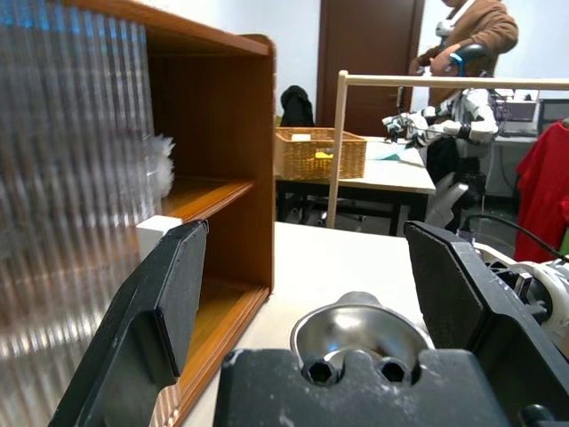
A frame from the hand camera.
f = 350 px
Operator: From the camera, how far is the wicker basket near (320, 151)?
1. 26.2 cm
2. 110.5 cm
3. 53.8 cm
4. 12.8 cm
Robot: 2
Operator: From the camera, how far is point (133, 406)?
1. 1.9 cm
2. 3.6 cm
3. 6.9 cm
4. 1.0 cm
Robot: 3
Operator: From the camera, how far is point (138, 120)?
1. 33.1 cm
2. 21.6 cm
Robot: 2
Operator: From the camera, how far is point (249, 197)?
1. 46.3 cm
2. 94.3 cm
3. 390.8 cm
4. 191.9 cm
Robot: 1
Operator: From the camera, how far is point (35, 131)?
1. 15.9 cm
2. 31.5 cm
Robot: 1
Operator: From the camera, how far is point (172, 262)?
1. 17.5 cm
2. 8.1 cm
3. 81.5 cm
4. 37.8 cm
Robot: 2
